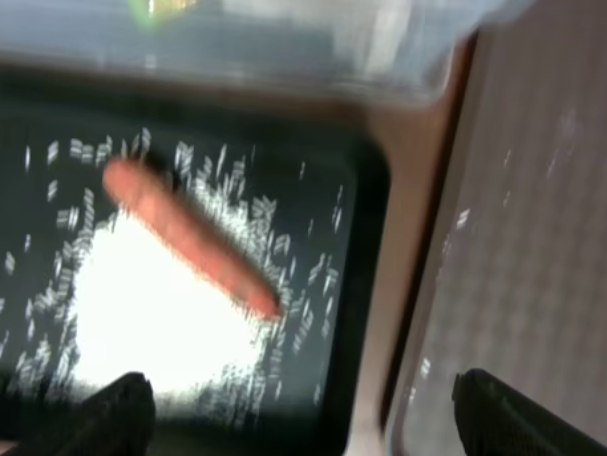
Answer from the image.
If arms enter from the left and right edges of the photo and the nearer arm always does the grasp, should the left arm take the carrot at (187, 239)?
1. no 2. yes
2. yes
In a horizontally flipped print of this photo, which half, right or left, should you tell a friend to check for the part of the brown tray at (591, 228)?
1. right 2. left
2. left
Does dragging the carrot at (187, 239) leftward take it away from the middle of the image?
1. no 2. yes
2. yes
